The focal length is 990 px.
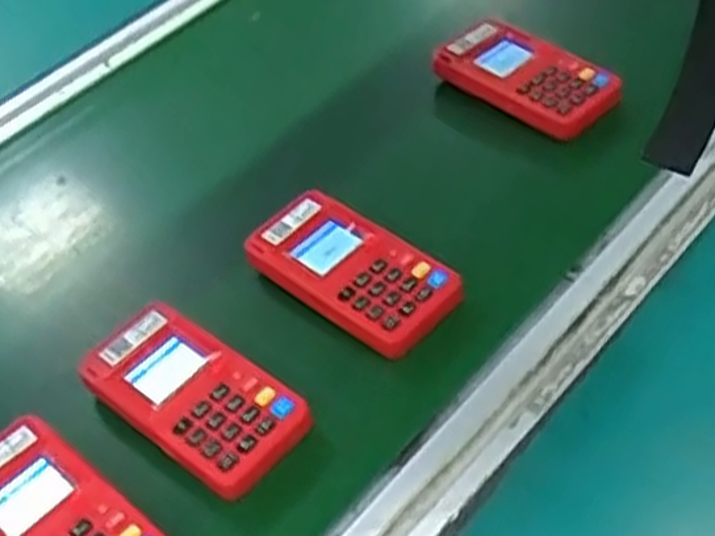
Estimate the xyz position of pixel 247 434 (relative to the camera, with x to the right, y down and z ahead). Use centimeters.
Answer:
(-5.4, 8.2, 48.8)

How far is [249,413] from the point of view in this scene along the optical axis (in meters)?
0.496

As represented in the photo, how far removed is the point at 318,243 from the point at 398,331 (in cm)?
8.4

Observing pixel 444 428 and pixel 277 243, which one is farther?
pixel 277 243

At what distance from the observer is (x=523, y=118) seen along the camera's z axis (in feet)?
2.128

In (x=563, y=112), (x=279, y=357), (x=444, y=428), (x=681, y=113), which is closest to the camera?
(x=681, y=113)

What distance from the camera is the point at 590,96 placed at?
25.16 inches

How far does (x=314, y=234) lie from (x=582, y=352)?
17.1cm

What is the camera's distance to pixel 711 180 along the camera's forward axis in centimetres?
57.8

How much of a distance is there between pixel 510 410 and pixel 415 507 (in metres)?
0.072

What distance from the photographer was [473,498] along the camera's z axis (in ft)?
1.507

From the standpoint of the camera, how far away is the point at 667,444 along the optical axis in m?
0.471

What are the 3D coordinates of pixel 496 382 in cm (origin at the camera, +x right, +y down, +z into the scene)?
(7.2, 5.9, 51.1)

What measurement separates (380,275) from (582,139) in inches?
6.75

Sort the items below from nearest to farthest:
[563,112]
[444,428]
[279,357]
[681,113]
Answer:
[681,113] → [444,428] → [279,357] → [563,112]

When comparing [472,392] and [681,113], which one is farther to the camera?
[472,392]

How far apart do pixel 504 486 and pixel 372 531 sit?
0.212 feet

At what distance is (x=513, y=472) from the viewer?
46.7cm

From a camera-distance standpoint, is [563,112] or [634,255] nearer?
[634,255]

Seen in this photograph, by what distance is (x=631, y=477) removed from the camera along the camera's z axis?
1.513ft

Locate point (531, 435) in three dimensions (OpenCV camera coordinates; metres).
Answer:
(0.085, 0.081, 0.481)

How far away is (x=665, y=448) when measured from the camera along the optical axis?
0.470 meters

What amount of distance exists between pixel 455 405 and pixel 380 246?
0.347 ft
